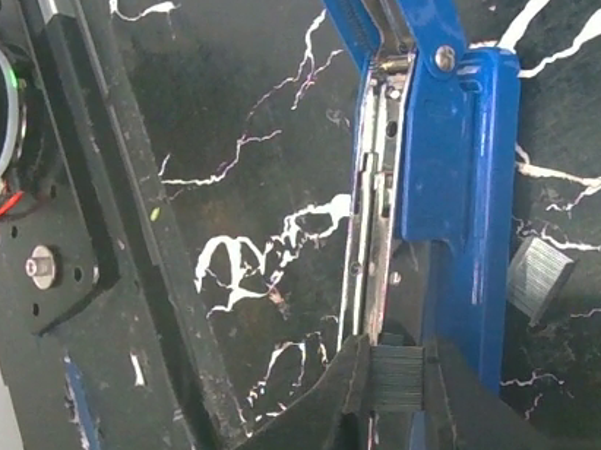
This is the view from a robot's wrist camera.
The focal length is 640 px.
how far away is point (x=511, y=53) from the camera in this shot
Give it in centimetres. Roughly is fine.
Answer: 15 cm
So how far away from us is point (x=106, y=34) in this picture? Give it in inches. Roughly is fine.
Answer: 11 in
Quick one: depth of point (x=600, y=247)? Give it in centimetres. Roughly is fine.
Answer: 14 cm
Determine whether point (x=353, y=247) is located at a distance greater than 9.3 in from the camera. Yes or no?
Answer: no
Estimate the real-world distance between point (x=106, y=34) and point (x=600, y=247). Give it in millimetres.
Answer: 222 mm
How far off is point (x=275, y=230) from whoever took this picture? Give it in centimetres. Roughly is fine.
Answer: 22 cm
